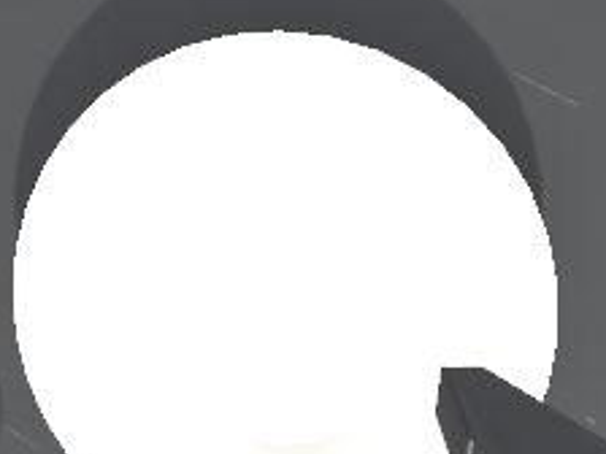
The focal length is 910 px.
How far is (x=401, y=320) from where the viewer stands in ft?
0.860

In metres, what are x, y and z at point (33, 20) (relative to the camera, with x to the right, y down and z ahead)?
(-0.081, -0.062, 0.270)

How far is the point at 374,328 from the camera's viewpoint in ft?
0.865

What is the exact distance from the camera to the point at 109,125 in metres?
0.255

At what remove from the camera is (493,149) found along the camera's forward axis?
0.240m

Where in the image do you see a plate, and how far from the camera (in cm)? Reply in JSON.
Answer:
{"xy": [277, 295], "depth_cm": 26.6}

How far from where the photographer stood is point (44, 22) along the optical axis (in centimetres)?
27.0

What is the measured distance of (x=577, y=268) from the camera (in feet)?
0.847

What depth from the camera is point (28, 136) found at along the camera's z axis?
0.275 m

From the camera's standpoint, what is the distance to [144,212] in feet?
0.874
